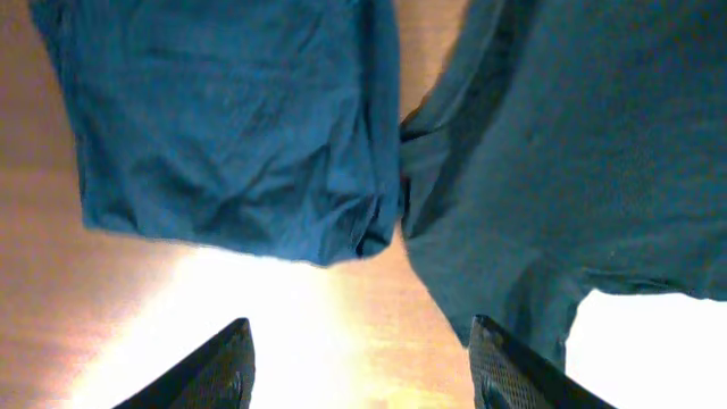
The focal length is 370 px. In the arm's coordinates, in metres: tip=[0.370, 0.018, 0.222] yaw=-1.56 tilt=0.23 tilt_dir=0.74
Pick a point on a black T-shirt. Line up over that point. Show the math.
Black T-shirt: pixel (591, 148)
Going straight down, the gripper lands at: (406, 171)
Gap right in the picture ≈ 0.143 m
Gap up in the picture ≈ 0.024 m
Picture right, in the arm's axes = (cos(yaw), sin(yaw)) = (cos(-1.56), sin(-1.56)) = (0.011, -1.000)
Picture up, in the arm's axes = (-sin(yaw), cos(yaw)) = (1.000, 0.011)
Move = gap right * picture right + gap up * picture up = 0.143 * (0.011, -1.000) + 0.024 * (1.000, 0.011) = (0.026, -0.143) m
New position = tip + move = (0.370, 0.018) + (0.026, -0.143) = (0.396, -0.125) m
Length of the move = sqrt(0.026^2 + (-0.143)^2) = 0.145 m
Already lined up (within 0.02 m)? 0.145 >= 0.02, so no
